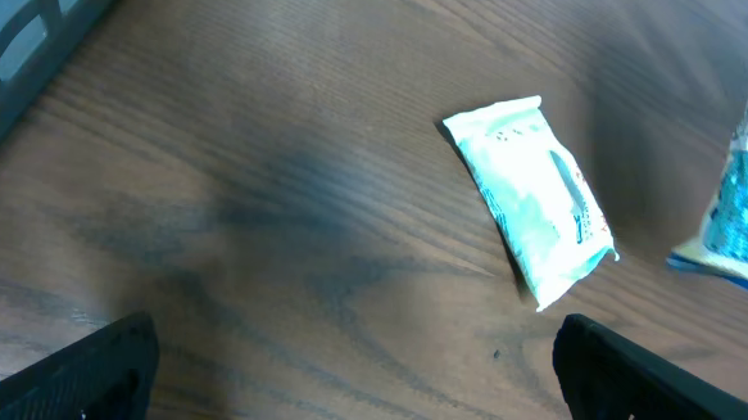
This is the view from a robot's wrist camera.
Lateral shift needed to align the end effector with the white wipes pack located at (534, 189)? Answer: It comes to 10.7 cm to the right.
What's the approach distance from the fingertips to the white wipes pack located at (534, 189)? Answer: Something like 14.9 cm.
